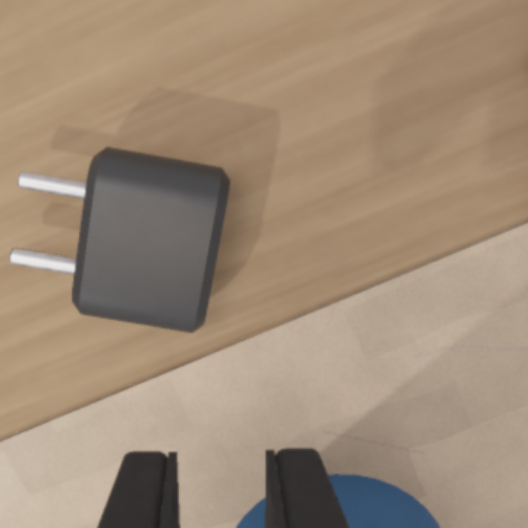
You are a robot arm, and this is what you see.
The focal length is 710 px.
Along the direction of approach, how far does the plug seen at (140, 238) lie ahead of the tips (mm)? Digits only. 48
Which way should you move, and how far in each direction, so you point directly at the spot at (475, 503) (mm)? 72 to the right, 46 down
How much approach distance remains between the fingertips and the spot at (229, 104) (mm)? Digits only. 68
